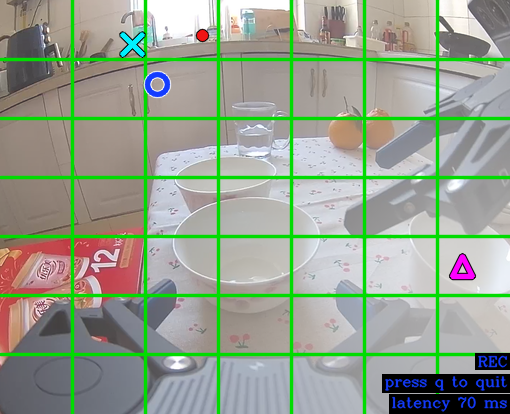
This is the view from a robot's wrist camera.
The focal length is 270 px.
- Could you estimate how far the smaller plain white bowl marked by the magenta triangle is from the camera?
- Approximately 214mm.
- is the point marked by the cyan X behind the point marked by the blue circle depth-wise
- Yes.
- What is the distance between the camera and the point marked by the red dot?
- Approximately 1353mm.
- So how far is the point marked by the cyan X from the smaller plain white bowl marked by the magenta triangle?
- Approximately 1764mm.
